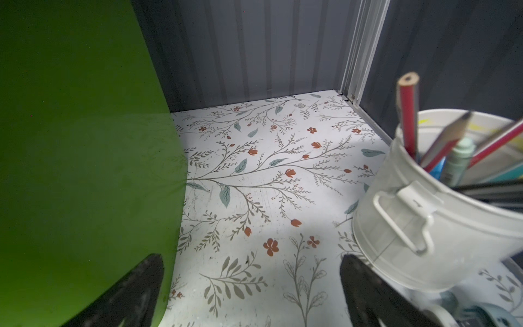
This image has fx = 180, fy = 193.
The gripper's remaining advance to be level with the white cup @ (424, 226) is 1.5 cm.
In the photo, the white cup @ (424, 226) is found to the right of the gripper.
